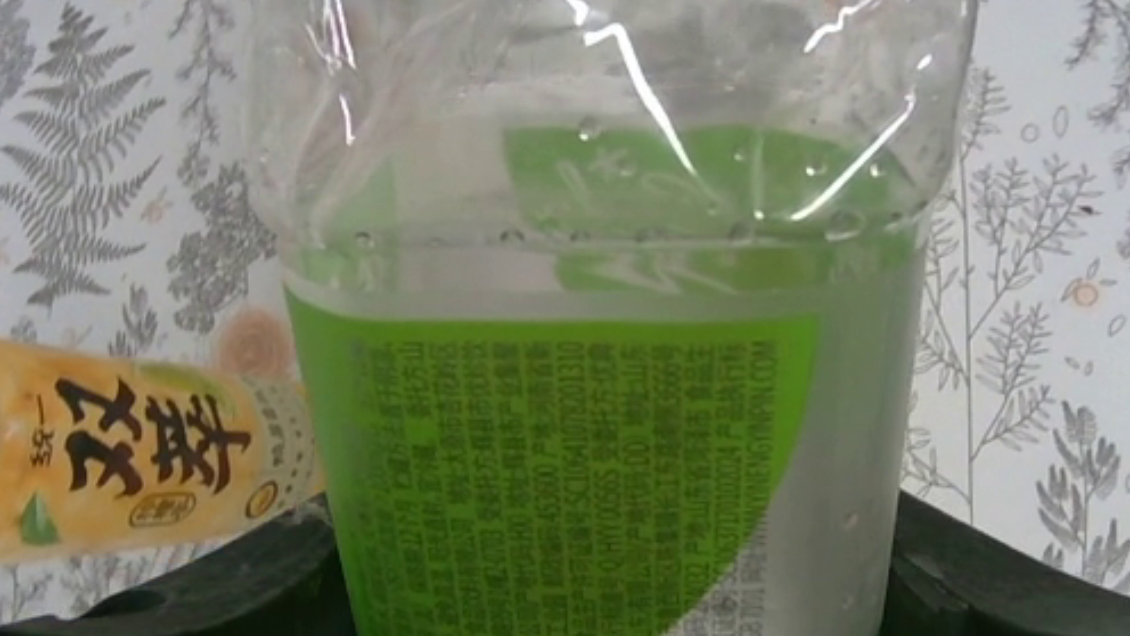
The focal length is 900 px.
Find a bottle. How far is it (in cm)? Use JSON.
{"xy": [35, 452], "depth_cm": 22.3}
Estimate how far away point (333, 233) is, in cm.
6.3
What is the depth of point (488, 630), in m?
0.07
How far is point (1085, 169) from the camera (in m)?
0.32
